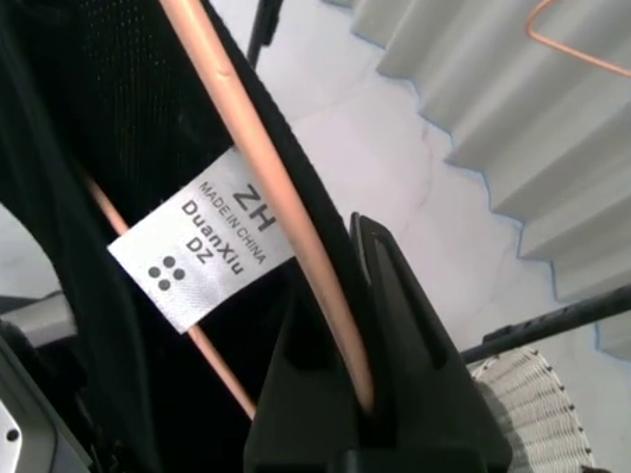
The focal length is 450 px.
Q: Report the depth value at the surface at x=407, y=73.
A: 155.2 cm
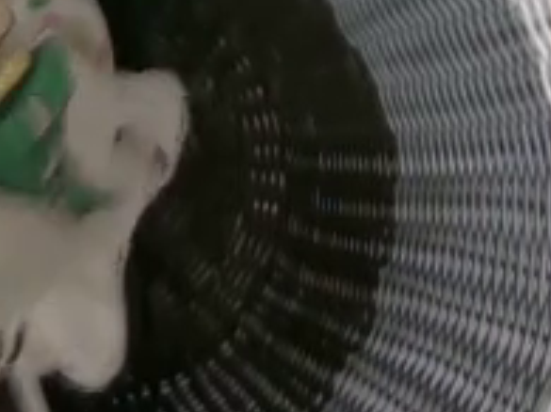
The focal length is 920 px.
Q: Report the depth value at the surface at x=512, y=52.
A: 45.1 cm
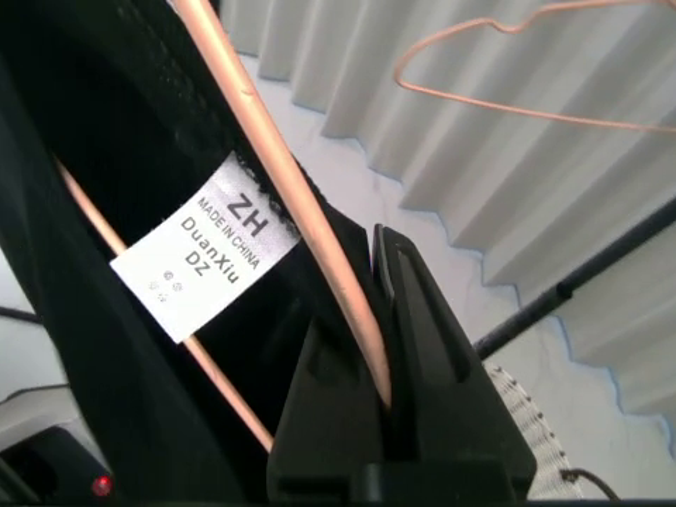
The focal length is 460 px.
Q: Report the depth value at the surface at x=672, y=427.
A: 136.3 cm
